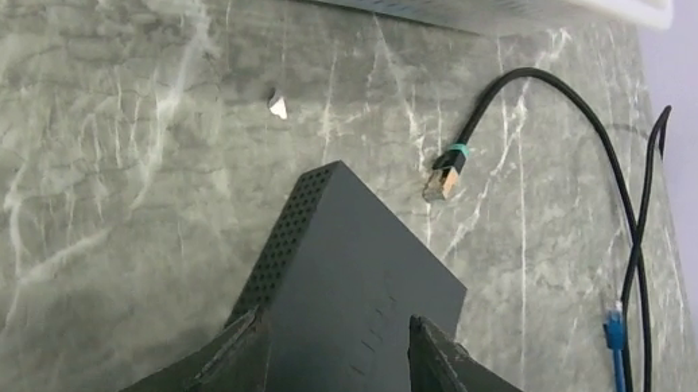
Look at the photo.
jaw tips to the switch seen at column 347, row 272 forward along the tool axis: 0.047 meters
